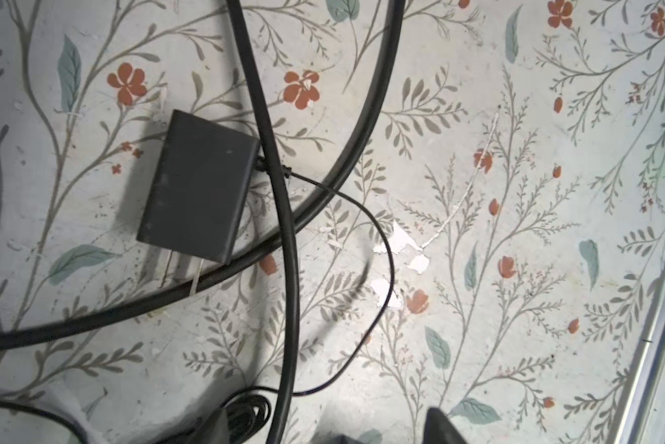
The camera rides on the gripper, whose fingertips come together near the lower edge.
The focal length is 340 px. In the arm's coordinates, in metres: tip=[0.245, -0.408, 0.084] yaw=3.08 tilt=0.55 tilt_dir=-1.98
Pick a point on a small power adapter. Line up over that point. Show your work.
Small power adapter: at (197, 187)
Going straight down, the gripper lands at: (295, 367)
Gap right in the image ≈ -0.038 m
Gap up in the image ≈ 0.069 m
Image right, in the arm's axes = (cos(yaw), sin(yaw)) = (cos(3.08), sin(3.08)) = (-0.998, 0.062)
Image up, in the arm's axes = (-sin(yaw), cos(yaw)) = (-0.062, -0.998)
Move = gap right × image right + gap up × image up = -0.038 × (-0.998, 0.062) + 0.069 × (-0.062, -0.998) = (0.034, -0.071) m
Goal = tip + move = (0.245, -0.408) + (0.034, -0.071) = (0.279, -0.479) m
Length of the move = √(0.034² + (-0.071)²) = 0.079 m
Already lined up (within 0.02 m)? 0.079 ≥ 0.02, so no
